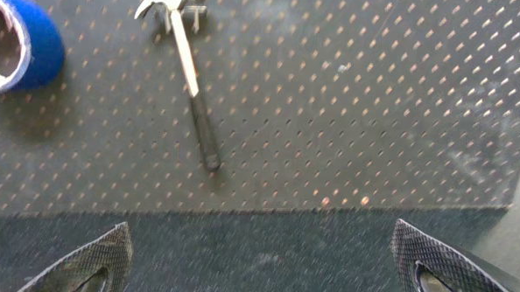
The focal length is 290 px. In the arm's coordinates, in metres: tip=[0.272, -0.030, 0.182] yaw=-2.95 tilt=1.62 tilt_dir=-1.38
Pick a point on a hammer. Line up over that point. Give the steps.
Hammer: pixel (186, 60)
Going straight down, the gripper lands: below the picture
Gap right in the picture ~ -0.082 m
Gap up in the picture ~ 0.220 m
Picture right, in the arm's axes = (cos(yaw), sin(yaw)) = (cos(-2.95), sin(-2.95)) = (-0.982, -0.190)
Picture up, in the arm's axes = (-sin(yaw), cos(yaw)) = (0.190, -0.982)
Move = gap right * picture right + gap up * picture up = -0.082 * (-0.982, -0.190) + 0.220 * (0.190, -0.982) = (0.122, -0.200) m
Goal = tip + move = (0.272, -0.030) + (0.122, -0.200) = (0.394, -0.230) m
Distance to move = sqrt(0.122**2 + (-0.200)**2) = 0.234 m
Lined up to begin with (within 0.02 m)? 0.234 >= 0.02, so no
